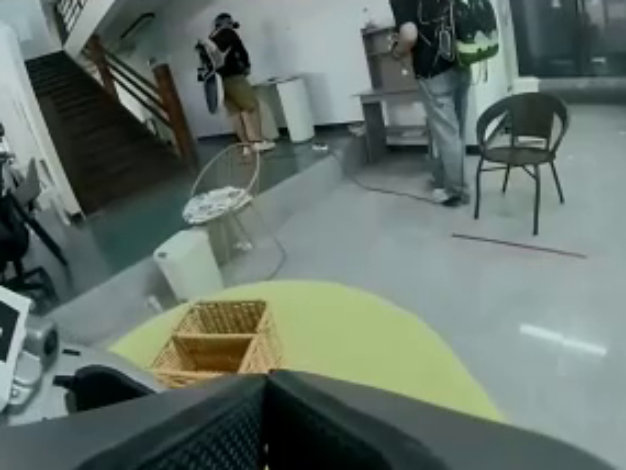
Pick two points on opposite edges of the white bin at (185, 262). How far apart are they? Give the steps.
True span ≈ 29.1 cm
Opposite edges: (162, 274), (214, 257)
Apparent span = √((214 − 162)² + (274 − 257)²) = 55 px
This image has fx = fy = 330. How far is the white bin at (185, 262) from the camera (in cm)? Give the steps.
Distance = focal length × true span / apparent span = 330 × 29.1 / 55 = 174.6 cm
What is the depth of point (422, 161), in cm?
295.0
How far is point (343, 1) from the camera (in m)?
2.960
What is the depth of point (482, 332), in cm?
115.9
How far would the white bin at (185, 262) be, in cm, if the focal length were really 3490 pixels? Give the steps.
Distance = focal length × true span / apparent span = 3490 × 29.1 / 55 = 1846.5 cm
